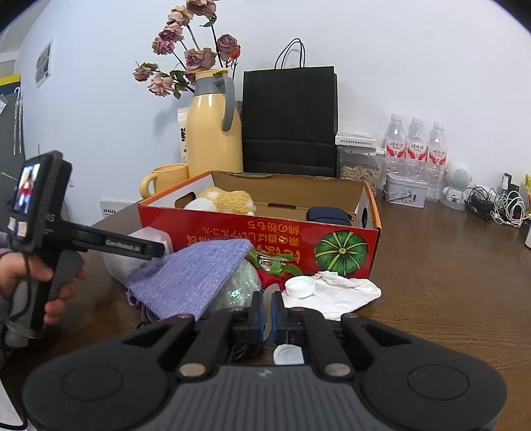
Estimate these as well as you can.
At a constant speed, which of the small white cap seen at [301, 286] or the yellow plush toy would the camera reach sooner if heading straight for it? -> The small white cap.
Does `assert z(the yellow plush toy) >= z(the small white cap seen at [301, 286])` pass, with z the distance along the camera's optical axis? -> Yes.
